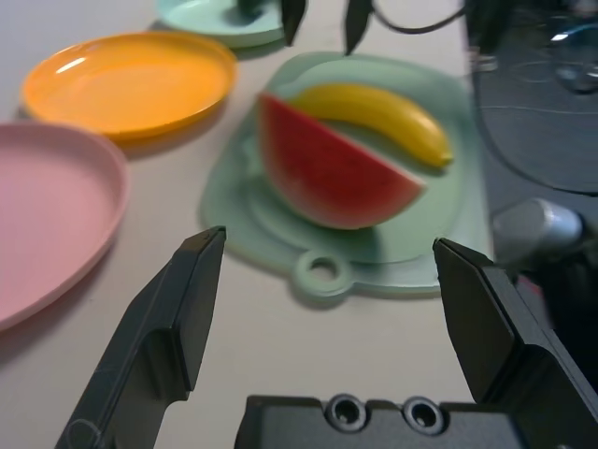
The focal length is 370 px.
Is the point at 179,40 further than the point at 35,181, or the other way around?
the point at 179,40

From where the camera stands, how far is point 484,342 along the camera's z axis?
90 mm

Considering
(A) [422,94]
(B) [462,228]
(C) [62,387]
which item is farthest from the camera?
(A) [422,94]

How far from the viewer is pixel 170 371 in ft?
0.280

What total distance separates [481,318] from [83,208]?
0.271m

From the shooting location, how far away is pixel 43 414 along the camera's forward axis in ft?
0.603

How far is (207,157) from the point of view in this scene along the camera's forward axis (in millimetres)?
316

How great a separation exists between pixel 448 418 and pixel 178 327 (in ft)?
0.181

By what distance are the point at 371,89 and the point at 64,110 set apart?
285 millimetres

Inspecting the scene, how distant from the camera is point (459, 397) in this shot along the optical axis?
187mm

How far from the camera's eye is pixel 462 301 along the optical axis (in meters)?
0.104

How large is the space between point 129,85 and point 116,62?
5.1 centimetres

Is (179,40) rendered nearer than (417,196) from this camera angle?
No

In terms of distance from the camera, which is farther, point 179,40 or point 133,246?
point 179,40

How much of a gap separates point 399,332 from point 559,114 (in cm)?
218.9

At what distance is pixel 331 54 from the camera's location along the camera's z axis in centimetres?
44.3

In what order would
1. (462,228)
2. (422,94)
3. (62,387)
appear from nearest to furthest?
(62,387)
(462,228)
(422,94)

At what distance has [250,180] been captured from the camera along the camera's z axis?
0.959 feet

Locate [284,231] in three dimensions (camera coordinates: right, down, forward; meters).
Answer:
(-0.010, 0.003, 0.255)

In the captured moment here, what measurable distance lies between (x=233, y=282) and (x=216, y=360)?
0.164ft

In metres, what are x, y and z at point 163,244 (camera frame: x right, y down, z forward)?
(-0.093, 0.012, 0.254)

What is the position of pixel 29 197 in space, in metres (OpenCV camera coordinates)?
(-0.207, -0.022, 0.280)

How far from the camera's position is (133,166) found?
1.000 feet
